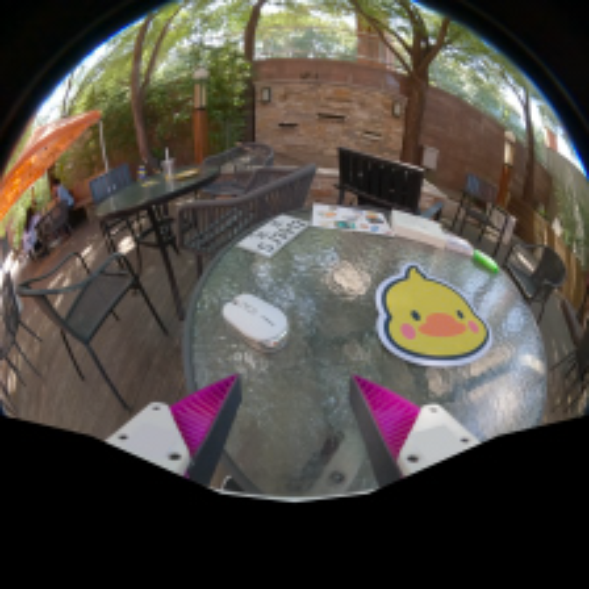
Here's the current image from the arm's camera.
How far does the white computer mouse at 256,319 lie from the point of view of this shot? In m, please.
0.288 m
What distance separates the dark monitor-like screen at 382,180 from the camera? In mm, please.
954 mm
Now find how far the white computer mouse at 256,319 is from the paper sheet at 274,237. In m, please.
0.244 m
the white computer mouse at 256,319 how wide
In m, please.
0.054 m
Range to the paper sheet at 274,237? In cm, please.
47.9 cm
